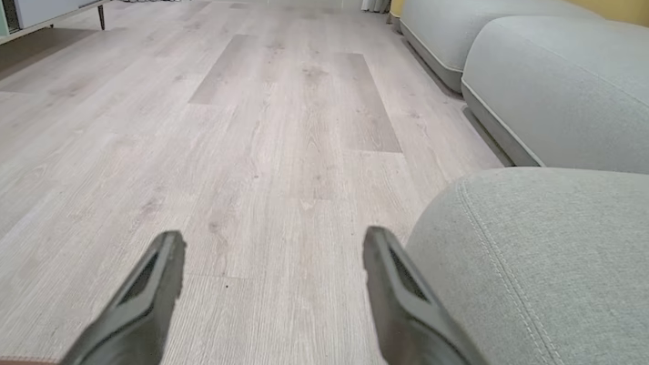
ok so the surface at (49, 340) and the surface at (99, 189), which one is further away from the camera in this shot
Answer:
the surface at (99, 189)
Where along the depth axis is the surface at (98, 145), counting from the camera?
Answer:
about 1291 millimetres
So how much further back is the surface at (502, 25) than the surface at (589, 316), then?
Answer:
about 1203 millimetres
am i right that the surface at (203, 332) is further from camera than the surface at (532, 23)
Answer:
no
